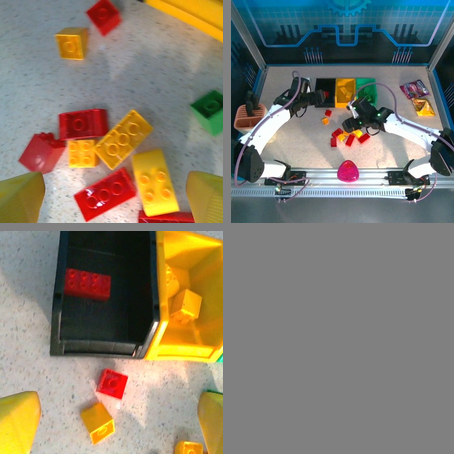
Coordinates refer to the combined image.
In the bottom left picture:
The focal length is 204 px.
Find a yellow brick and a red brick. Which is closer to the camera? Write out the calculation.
Yellow brick: pixel (98, 424), depth: about 23.7 cm
Red brick: pixel (112, 383), depth: about 26.2 cm
Comparison: 23.7 < 26.2
Answer: yellow brick
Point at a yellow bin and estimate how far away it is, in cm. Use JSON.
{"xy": [199, 251], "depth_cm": 31.6}
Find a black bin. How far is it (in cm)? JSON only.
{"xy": [56, 297], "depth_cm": 20.5}
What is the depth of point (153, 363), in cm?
30.8
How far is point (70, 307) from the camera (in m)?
0.285
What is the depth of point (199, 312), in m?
0.335
